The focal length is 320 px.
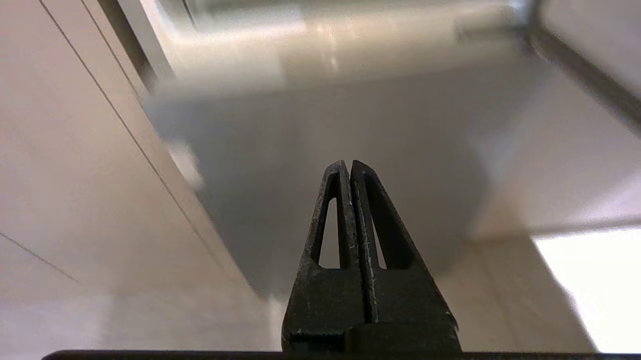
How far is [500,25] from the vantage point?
45.1 centimetres

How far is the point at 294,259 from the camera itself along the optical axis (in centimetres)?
86.0

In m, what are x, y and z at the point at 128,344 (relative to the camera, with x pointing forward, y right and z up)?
(1.014, -0.602, -0.529)

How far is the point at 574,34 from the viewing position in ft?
1.158

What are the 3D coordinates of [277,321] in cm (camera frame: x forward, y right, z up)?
(101.0, -13.3, -45.1)

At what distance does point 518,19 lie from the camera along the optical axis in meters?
0.443

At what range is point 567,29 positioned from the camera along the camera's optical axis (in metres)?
0.359

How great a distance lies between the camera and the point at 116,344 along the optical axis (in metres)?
1.015

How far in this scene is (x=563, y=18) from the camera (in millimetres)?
360

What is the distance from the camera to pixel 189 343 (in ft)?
3.300

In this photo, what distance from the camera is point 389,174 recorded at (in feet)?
2.027
